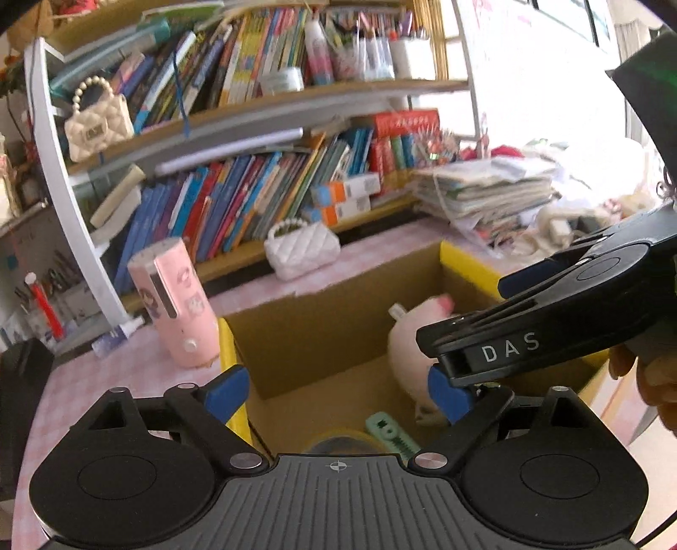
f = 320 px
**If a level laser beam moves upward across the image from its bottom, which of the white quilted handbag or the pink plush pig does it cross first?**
the pink plush pig

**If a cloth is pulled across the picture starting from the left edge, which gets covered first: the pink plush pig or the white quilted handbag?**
the white quilted handbag

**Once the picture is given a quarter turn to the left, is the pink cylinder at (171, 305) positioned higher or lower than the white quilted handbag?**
lower

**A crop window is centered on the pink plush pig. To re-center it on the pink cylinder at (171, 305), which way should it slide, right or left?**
left

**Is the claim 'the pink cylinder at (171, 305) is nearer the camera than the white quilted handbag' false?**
no

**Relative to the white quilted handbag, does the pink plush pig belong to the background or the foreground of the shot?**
the foreground

